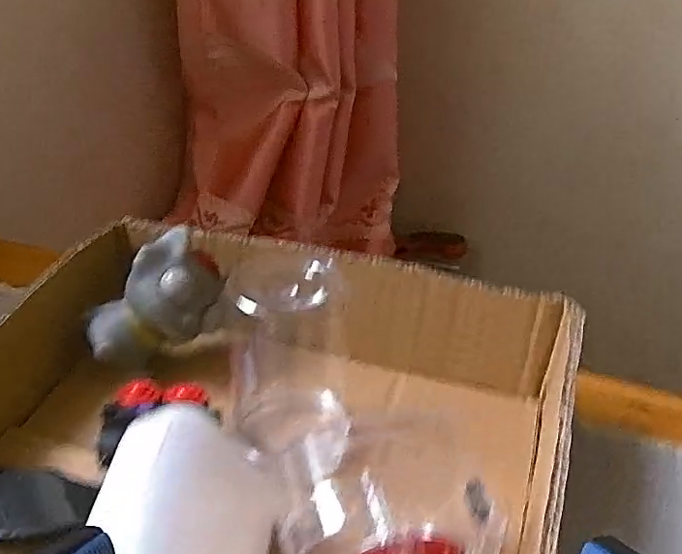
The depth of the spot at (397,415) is 352 millimetres.
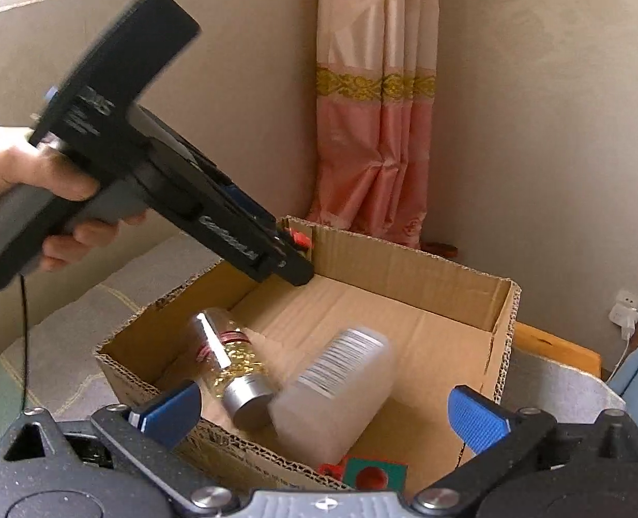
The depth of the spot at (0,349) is 356 millimetres.
